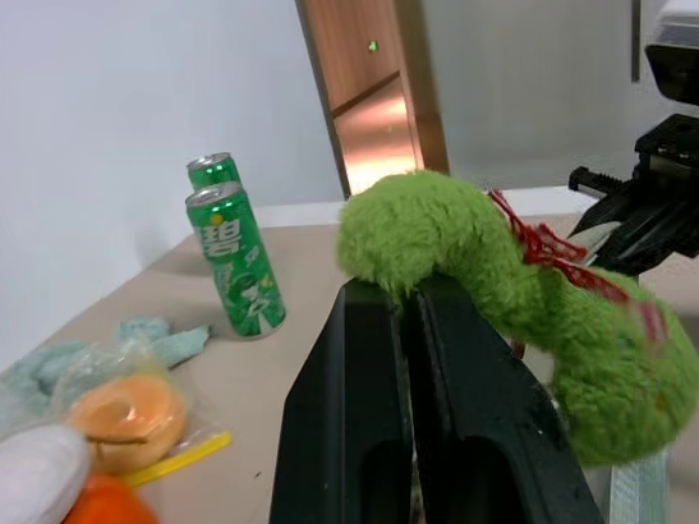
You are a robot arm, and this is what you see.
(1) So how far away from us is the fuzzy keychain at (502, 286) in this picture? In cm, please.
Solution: 10.4 cm
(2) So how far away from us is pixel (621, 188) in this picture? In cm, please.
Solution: 24.5 cm
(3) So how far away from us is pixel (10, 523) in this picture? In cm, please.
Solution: 24.3 cm
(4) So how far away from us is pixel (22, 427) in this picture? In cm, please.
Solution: 36.5 cm
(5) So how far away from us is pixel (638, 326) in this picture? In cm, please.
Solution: 10.3 cm
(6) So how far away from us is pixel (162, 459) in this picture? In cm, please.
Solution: 36.4 cm
